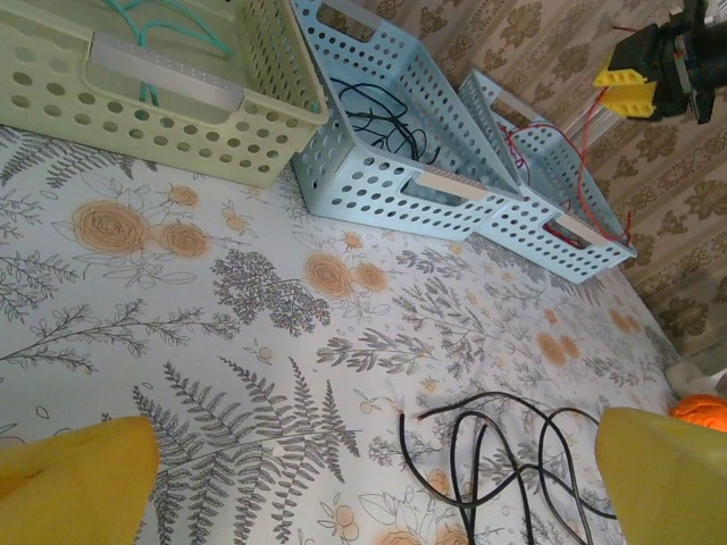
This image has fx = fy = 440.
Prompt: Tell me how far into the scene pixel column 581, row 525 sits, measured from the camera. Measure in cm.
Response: 32.6 centimetres.

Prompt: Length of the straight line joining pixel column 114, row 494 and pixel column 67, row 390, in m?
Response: 0.146 metres.

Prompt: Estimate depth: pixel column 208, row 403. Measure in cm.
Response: 22.8 centimetres.

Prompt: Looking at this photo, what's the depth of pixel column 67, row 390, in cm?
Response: 19.6 centimetres.

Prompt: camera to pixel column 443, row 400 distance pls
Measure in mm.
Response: 325 millimetres.

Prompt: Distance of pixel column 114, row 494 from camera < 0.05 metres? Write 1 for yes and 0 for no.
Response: 0

